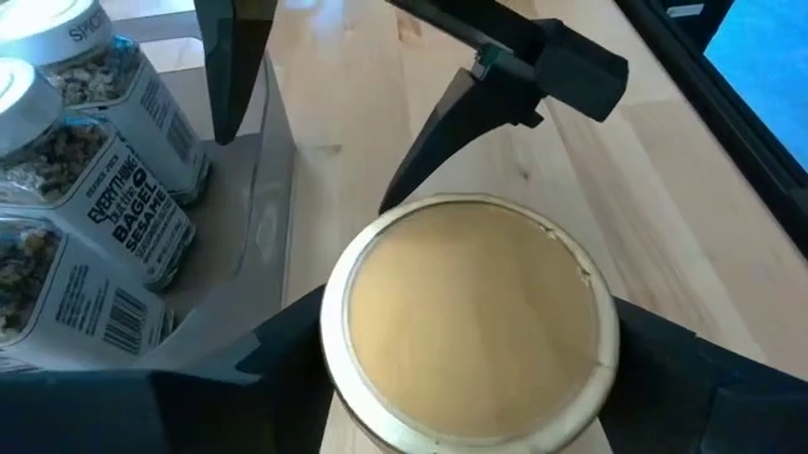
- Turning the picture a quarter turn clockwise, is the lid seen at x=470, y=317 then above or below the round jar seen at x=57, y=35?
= below
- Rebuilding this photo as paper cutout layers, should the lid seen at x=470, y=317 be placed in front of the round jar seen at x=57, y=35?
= yes
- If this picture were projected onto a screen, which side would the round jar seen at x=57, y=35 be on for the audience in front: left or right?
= left
